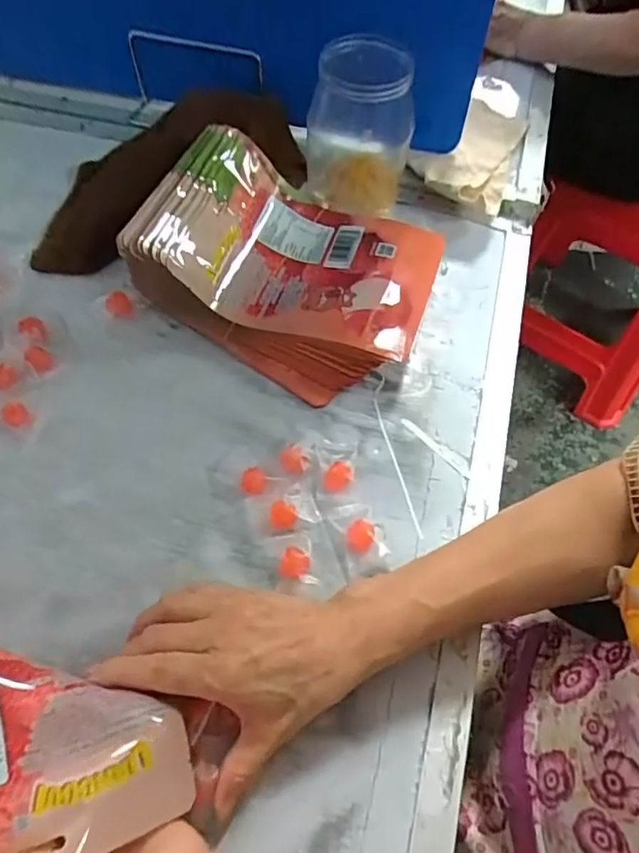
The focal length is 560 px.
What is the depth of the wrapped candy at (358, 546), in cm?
40.3
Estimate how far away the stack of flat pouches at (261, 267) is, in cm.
48.3
